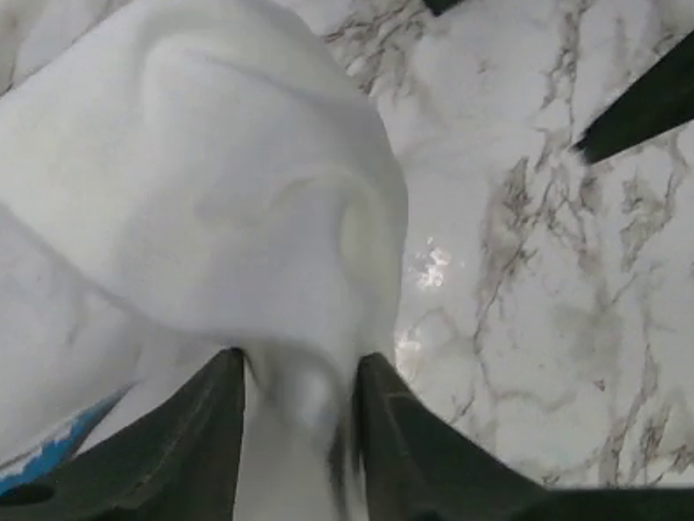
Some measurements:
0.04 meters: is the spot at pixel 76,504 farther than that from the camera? Yes.
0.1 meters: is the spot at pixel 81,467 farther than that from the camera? No.
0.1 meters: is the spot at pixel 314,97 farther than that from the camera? Yes.
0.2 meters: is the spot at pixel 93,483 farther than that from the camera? No.
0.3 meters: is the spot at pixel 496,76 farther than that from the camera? Yes.
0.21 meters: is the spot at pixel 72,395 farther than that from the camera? Yes.
